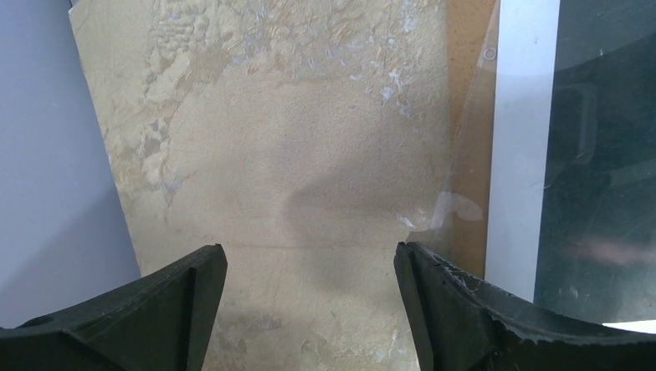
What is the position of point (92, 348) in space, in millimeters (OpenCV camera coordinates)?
(-44, 30, 66)

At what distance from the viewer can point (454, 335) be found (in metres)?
0.093

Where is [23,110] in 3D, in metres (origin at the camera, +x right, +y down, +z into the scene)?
(-0.220, -0.054, 0.260)

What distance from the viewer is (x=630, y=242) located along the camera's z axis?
11.1 cm

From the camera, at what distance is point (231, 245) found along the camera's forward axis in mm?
208

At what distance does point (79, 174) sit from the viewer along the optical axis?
284mm

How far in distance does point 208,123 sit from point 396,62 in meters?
0.111

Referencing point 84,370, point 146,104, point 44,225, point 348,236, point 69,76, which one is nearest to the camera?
point 84,370

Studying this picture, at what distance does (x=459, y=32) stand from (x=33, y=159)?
296 millimetres

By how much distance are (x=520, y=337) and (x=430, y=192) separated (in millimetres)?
85

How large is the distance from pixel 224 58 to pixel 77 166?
183 mm

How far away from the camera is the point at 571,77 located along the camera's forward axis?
11.2 cm

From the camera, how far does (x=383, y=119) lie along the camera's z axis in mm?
147

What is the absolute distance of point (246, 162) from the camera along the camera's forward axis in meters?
0.190

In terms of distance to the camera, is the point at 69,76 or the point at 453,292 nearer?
the point at 453,292

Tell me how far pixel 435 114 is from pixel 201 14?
13.4 cm

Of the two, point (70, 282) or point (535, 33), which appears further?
point (70, 282)

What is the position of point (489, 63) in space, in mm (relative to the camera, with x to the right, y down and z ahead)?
(56, -42, 123)

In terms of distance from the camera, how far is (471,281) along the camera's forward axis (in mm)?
98

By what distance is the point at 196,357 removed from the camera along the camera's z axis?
117 millimetres

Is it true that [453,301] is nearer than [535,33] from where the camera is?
Yes

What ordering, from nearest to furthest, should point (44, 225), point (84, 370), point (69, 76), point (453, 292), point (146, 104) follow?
point (84, 370) < point (453, 292) < point (146, 104) < point (44, 225) < point (69, 76)
